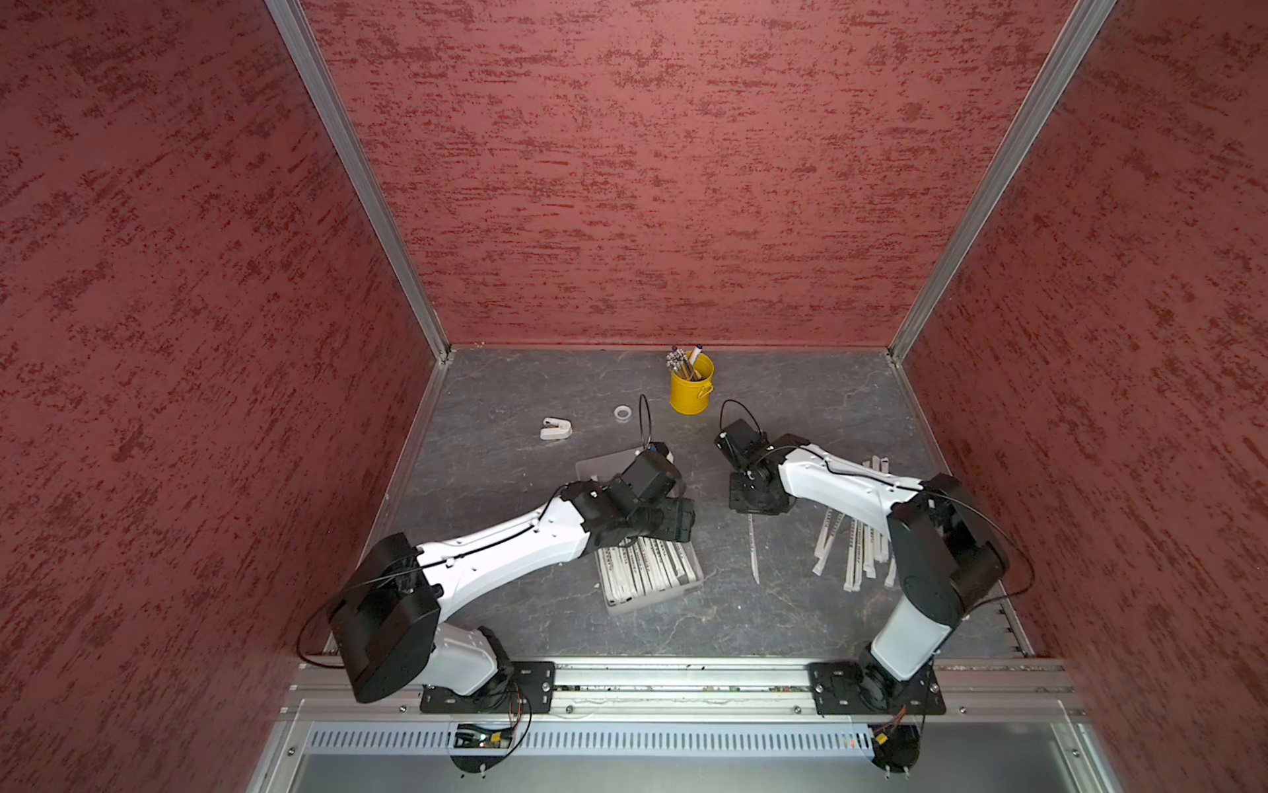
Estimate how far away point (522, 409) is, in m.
1.11
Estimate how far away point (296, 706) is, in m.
0.74
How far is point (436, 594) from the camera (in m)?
0.43
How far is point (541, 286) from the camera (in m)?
1.12
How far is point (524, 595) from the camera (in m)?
0.85
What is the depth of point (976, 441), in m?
0.98
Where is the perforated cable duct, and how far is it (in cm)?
(429, 743), 71.4 cm
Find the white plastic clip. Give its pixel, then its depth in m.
(553, 429), 1.054 m
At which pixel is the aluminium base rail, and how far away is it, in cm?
(646, 693), 75.9 cm
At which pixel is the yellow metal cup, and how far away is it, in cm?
(688, 396), 106.0 cm
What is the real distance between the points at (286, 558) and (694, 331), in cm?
93.8
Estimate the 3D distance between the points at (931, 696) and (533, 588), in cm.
66.9
